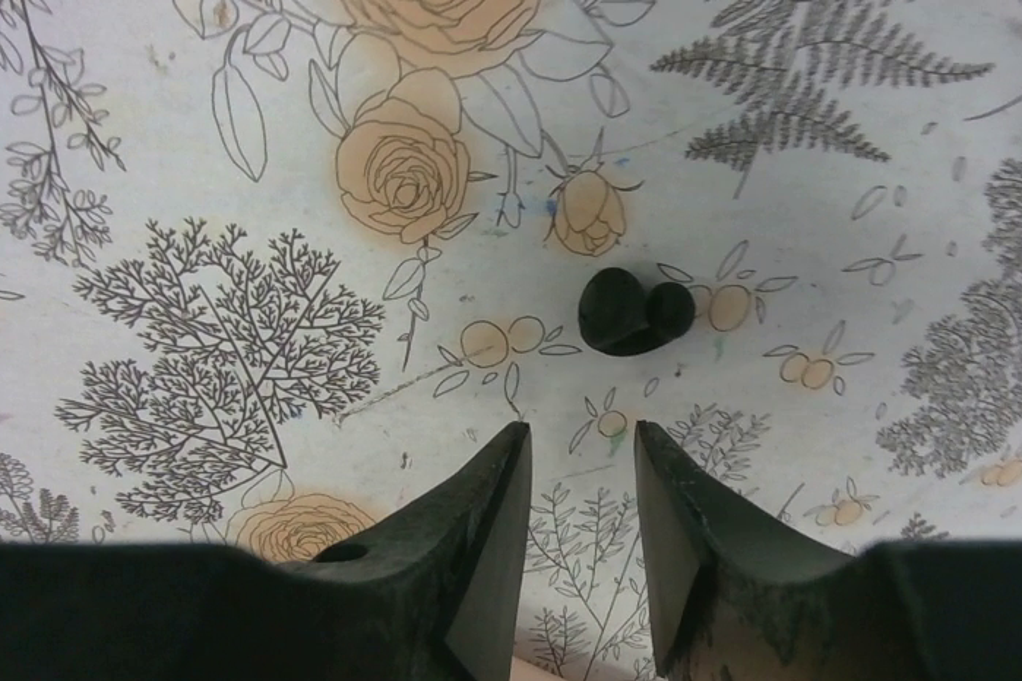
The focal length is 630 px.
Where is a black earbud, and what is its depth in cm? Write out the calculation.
Pixel: (632, 320)
Opposite edges: (579, 302), (687, 330)
Apparent size = √((687 - 579)² + (330 - 302)²) = 112 px
True size ≈ 2.6 cm
Depth = focal length · true size / apparent size = 630 · 2.6 / 112 = 14.6 cm
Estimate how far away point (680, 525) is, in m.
0.09
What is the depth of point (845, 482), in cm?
20.0
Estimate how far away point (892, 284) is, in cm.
16.5
